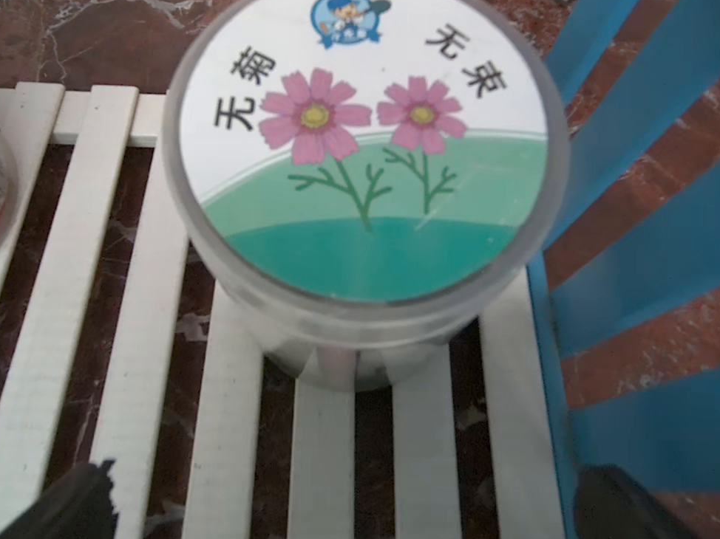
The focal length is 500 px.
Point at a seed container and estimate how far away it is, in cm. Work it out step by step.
Location: (369, 138)
Edges: (202, 257), (531, 49)
Apparent span = sqrt((531 - 202)^2 + (257 - 49)^2) = 389 px
Real span ≈ 8.2 cm
Distance from the camera = focal length * real span / apparent span = 500 * 8.2 / 389 = 10.5 cm
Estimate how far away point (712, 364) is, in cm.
18.9
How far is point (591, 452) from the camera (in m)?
0.15
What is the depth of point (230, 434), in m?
0.15
